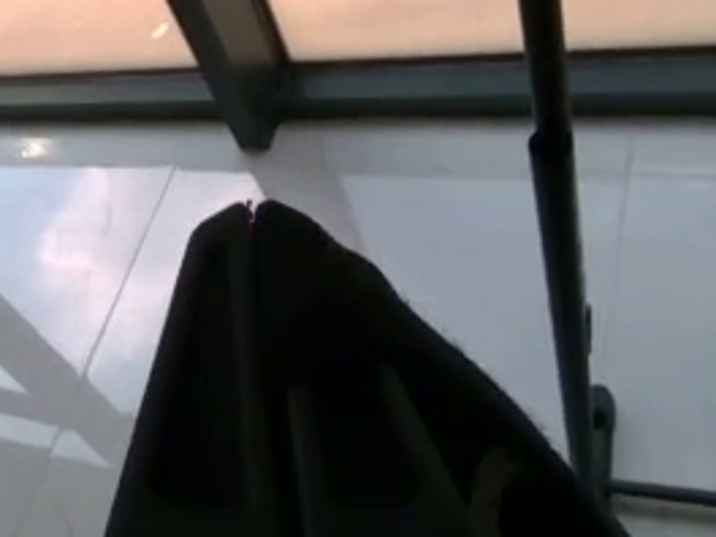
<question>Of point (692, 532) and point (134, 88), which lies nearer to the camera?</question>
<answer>point (692, 532)</answer>
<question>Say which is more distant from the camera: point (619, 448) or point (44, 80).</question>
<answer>point (44, 80)</answer>
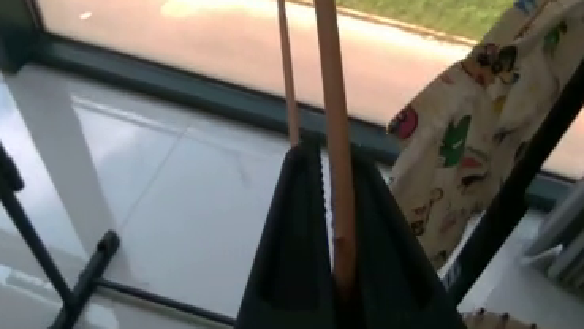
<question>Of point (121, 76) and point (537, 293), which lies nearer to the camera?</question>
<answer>point (537, 293)</answer>
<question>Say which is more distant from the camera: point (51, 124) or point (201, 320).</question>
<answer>point (51, 124)</answer>
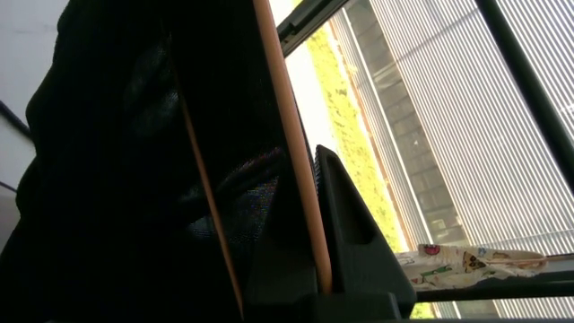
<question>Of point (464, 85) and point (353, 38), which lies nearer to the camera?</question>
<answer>point (464, 85)</answer>
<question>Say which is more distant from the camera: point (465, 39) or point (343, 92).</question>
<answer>point (343, 92)</answer>
